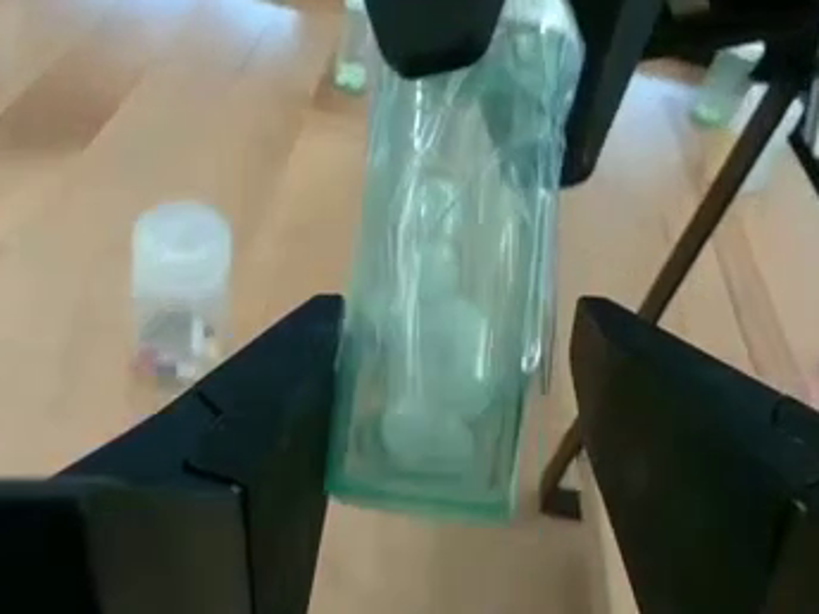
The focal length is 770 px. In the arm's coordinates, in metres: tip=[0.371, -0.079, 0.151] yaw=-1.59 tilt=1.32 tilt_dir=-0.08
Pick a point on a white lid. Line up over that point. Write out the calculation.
White lid: pixel (182, 234)
Spot straight below the gripper: (464, 337)
Gap right in the picture: about -0.059 m
Gap up in the picture: about 0.125 m
Picture right, in the arm's axes = (cos(yaw), sin(yaw)) = (cos(-1.59), sin(-1.59)) = (-0.019, -1.000)
Picture up, in the arm's axes = (-sin(yaw), cos(yaw)) = (1.000, -0.019)
Move = gap right * picture right + gap up * picture up = -0.059 * (-0.019, -1.000) + 0.125 * (1.000, -0.019) = (0.126, 0.057) m
Goal = tip + move = (0.371, -0.079) + (0.126, 0.057) = (0.497, -0.022) m
Length of the move = sqrt(0.126^2 + 0.057^2) = 0.138 m
Lined up before the move (within 0.02 m)? 0.138 >= 0.02, so no
